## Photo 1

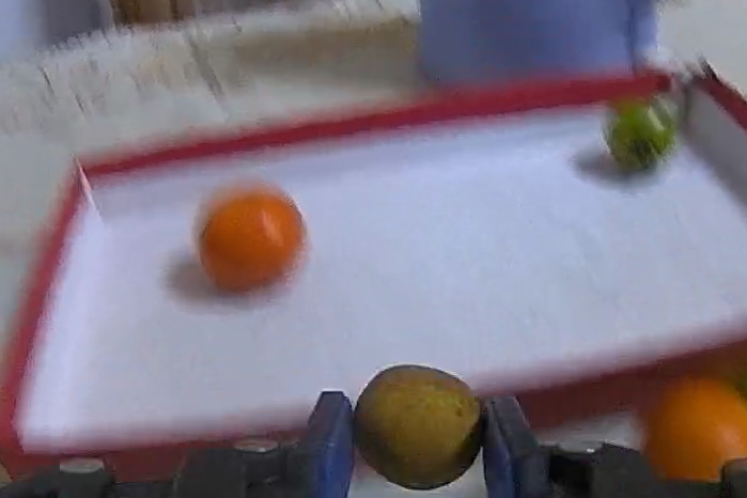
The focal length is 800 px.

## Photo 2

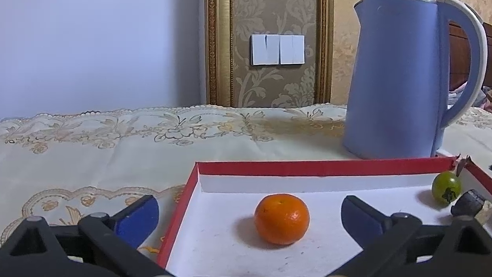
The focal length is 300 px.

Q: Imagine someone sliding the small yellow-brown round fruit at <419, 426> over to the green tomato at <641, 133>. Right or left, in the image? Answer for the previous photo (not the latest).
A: right
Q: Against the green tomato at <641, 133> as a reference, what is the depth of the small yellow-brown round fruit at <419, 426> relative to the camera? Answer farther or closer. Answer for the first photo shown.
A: closer
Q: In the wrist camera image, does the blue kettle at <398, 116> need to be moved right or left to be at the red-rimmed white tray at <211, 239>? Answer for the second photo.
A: left
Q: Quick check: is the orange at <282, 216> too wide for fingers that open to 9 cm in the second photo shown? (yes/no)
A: no
